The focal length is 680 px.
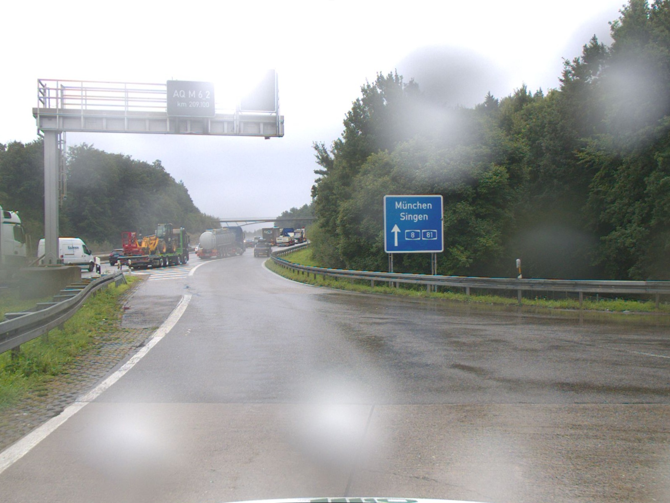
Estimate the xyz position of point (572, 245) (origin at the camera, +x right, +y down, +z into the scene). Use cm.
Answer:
(1343, -35, 3835)

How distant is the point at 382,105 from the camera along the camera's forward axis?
138ft

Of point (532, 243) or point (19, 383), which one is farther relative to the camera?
point (532, 243)

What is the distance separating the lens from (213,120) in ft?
83.0

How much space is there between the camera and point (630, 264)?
128ft

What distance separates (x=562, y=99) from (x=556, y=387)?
3555 centimetres

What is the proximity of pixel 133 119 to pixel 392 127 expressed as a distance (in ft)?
63.5

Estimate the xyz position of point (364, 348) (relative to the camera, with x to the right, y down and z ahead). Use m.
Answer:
(0.48, 1.48, 10.81)

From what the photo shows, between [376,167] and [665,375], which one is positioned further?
[376,167]

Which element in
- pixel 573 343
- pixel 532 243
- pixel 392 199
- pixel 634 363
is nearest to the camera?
pixel 634 363

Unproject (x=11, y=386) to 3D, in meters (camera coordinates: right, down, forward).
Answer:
(-3.40, 1.36, 7.09)

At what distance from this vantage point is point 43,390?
293 inches

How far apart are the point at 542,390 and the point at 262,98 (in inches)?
781

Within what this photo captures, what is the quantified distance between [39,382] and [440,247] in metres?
22.1

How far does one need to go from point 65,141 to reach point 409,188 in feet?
51.8

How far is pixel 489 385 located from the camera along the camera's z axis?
7.81 meters

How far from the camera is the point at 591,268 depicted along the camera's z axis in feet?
126

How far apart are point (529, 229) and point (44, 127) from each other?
27936 mm

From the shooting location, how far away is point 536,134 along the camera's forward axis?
46.1m

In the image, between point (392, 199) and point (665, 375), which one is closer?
point (665, 375)

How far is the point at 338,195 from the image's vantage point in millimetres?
43964

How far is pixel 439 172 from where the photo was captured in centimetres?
3172

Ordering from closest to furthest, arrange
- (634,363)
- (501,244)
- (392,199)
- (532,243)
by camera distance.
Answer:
(634,363), (392,199), (501,244), (532,243)
